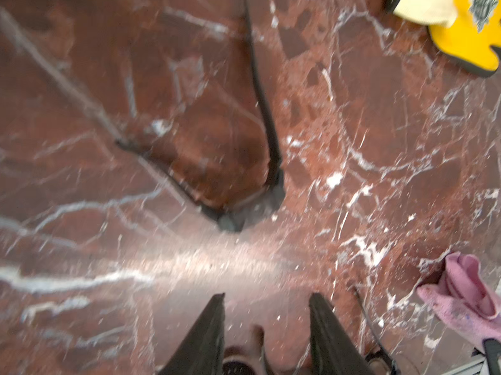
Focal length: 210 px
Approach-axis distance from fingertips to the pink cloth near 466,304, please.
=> 5.8 inches
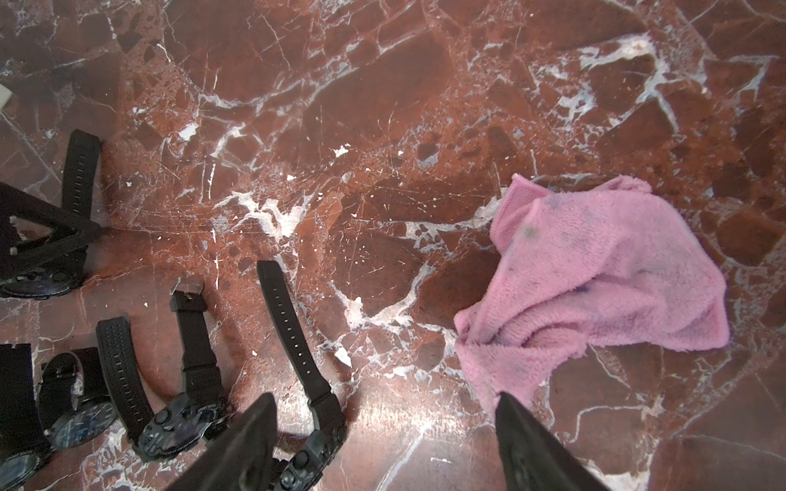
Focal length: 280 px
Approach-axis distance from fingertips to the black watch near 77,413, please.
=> 3.0 inches
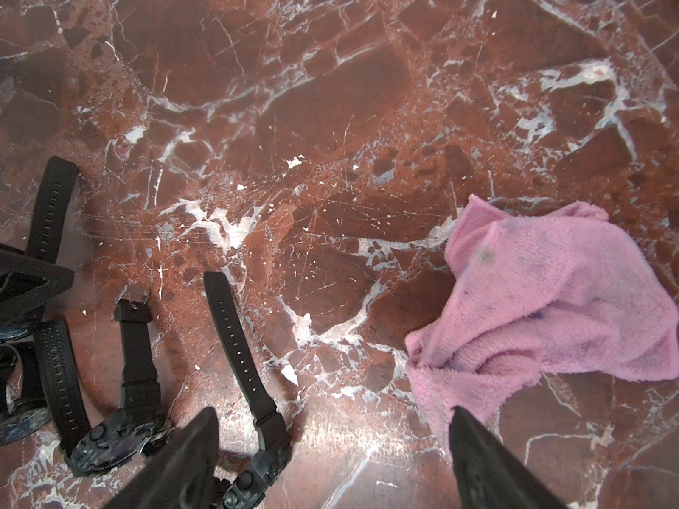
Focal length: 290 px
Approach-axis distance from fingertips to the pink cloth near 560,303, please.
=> 3.6 inches
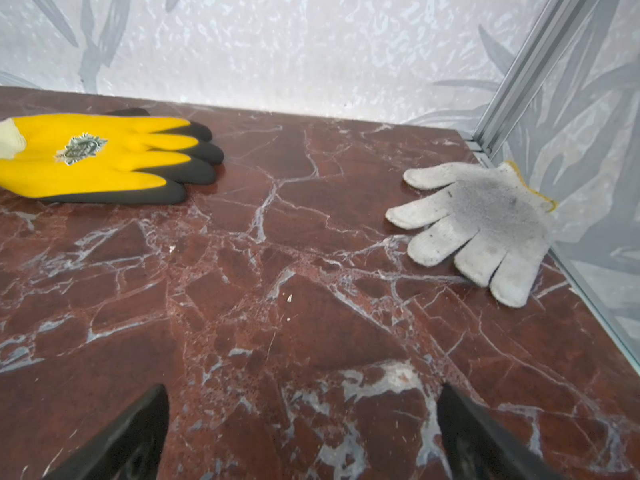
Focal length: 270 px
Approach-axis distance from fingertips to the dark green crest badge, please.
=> 7.8 inches
